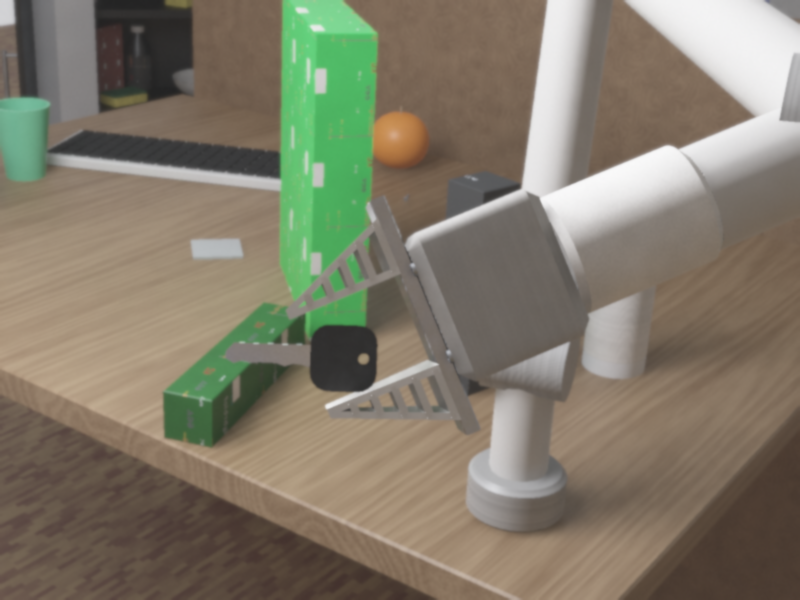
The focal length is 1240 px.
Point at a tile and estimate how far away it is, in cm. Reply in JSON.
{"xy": [216, 249], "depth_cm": 135.2}
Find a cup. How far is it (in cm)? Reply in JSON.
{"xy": [24, 137], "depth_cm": 151.9}
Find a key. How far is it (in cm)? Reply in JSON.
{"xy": [322, 357], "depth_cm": 45.6}
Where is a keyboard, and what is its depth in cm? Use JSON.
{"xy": [169, 159], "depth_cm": 160.5}
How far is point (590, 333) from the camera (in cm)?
111.4
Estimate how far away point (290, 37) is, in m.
1.185
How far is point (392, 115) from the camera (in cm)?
165.1
